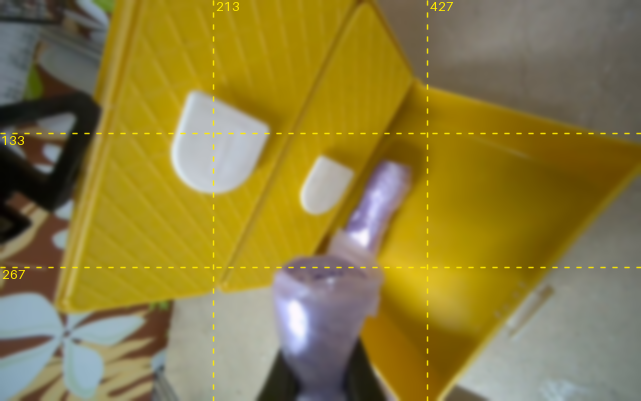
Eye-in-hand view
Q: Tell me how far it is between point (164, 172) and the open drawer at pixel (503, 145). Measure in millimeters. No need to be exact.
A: I'd say 233 mm.
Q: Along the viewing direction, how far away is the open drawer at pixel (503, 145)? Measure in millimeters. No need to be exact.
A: The camera is 181 mm from the open drawer at pixel (503, 145).
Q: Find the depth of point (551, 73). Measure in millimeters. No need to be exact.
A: Around 172 mm.
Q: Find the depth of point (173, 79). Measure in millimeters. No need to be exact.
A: About 84 mm from the camera.
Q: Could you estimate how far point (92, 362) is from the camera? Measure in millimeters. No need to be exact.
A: About 522 mm.
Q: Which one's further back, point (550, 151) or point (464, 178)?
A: Point (464, 178).
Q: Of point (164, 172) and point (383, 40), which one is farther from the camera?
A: Point (383, 40) is further.
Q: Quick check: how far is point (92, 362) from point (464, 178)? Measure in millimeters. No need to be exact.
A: Best guess: 818 mm.
